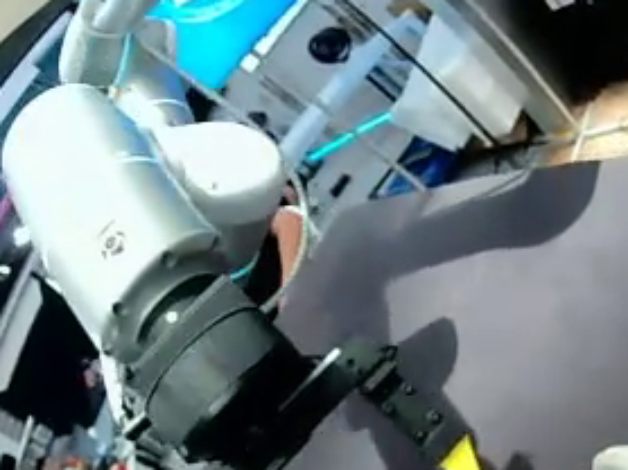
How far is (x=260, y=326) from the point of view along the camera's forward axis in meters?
0.186

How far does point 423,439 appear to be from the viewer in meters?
0.218

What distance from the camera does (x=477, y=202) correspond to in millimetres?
615

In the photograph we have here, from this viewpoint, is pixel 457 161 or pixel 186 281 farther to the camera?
pixel 457 161

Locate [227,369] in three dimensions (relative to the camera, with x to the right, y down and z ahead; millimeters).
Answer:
(-33, 46, 167)

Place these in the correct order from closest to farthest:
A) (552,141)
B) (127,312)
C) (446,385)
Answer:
1. (127,312)
2. (446,385)
3. (552,141)

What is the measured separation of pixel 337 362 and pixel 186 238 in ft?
0.331

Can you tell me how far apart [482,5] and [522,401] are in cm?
168.2

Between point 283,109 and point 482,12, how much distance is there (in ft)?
10.327

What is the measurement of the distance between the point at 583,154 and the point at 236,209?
69.18 inches

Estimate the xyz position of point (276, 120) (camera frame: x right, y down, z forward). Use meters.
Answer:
(-0.417, -1.143, 4.744)

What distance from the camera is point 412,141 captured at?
2.787m

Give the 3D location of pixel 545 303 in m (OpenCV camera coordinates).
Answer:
(0.212, 0.060, 0.400)

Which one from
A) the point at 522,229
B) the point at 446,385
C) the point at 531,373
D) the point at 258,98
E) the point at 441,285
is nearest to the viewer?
the point at 531,373

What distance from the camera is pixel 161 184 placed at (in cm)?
26.7

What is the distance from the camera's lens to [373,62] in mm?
2520

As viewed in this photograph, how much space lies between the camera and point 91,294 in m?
0.233

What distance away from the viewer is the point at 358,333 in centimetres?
67.3

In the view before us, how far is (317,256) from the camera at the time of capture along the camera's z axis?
3.375ft

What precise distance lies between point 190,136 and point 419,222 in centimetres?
44.8

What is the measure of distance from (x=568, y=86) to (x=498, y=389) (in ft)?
6.184

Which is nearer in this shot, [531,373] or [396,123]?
[531,373]

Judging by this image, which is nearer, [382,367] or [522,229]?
[382,367]
